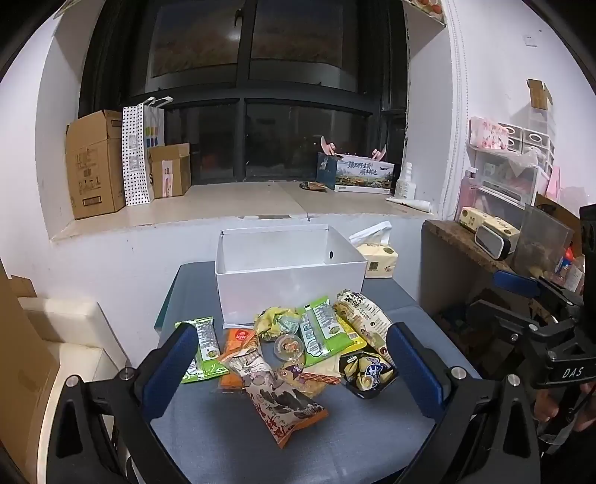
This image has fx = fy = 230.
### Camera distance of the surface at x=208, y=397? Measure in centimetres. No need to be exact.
Roughly 28 cm.

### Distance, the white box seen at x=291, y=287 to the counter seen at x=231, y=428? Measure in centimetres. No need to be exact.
About 26 cm, straight-line.

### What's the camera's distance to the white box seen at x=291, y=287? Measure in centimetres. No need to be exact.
That's 41 cm.

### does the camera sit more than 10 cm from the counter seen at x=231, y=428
yes

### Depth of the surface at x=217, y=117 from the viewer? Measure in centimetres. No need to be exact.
It's 91 cm away.

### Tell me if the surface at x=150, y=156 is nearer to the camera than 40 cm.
no

